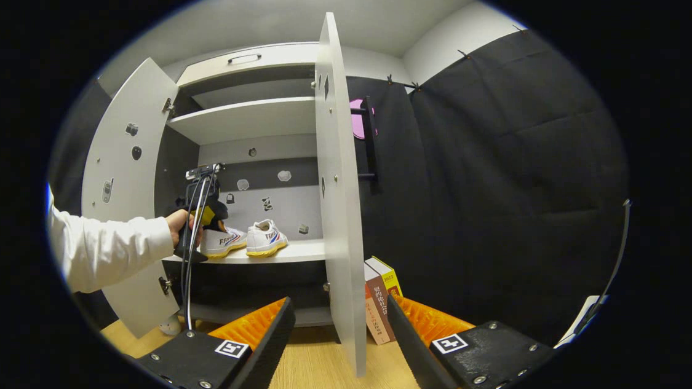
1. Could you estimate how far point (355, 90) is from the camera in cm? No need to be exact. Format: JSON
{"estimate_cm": 98}
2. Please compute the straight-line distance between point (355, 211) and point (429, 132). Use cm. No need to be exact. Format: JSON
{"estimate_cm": 97}
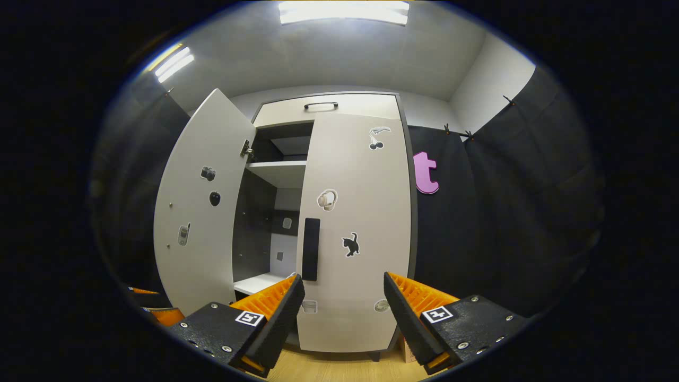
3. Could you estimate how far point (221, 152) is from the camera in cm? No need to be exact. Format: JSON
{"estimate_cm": 35}
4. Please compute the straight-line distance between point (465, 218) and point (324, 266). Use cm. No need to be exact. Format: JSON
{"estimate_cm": 80}
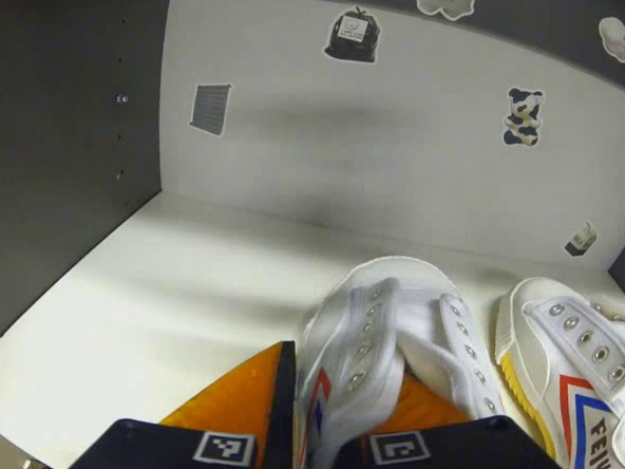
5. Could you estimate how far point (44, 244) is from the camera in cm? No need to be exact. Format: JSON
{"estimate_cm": 16}
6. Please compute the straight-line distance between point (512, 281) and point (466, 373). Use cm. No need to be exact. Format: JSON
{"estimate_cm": 22}
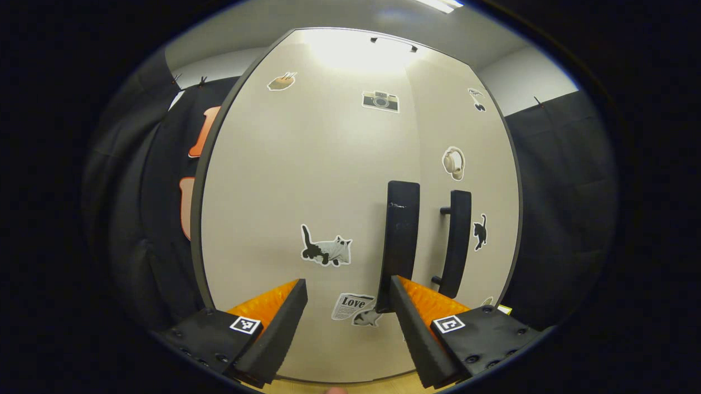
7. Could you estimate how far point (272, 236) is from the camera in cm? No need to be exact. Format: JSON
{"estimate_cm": 17}
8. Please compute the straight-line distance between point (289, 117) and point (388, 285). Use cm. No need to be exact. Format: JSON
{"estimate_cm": 23}
